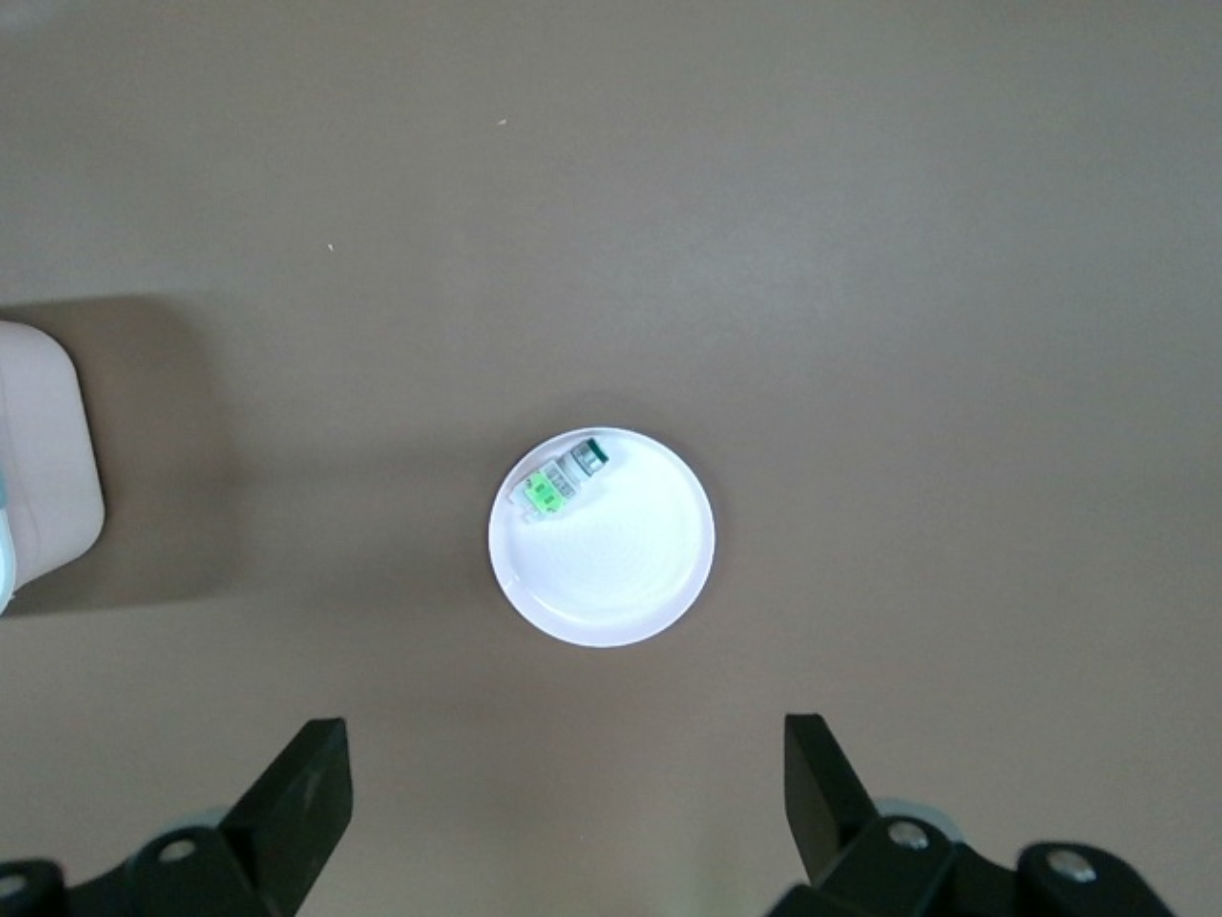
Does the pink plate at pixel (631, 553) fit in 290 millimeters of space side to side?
yes
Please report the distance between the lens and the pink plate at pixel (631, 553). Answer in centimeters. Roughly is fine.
62 centimeters
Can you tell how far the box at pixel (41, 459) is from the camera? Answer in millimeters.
534 millimeters
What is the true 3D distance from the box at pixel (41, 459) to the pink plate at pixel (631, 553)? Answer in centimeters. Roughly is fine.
45 centimeters
